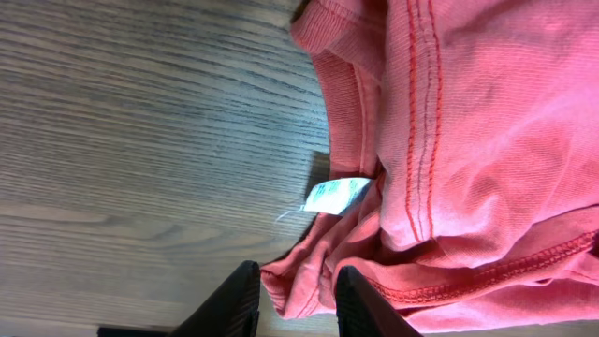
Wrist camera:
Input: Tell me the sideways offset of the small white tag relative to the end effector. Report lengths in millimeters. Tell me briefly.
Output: From here, 18 millimeters to the right.
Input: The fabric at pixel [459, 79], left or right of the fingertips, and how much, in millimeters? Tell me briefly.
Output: I'd say 49 millimeters to the right.
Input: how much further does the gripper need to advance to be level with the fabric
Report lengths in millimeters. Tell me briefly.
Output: Estimated 24 millimeters.
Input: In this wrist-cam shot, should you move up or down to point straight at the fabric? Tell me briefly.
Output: Go up.
